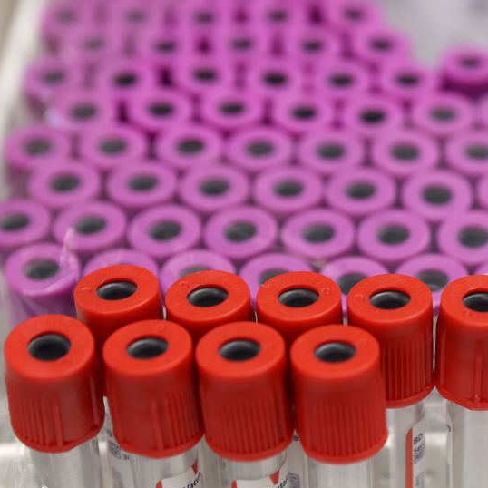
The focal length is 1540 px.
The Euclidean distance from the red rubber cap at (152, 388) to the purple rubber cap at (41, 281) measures 3 inches.
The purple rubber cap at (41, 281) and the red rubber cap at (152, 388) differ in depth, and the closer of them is the red rubber cap.
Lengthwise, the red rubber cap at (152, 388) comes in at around 1 inch.
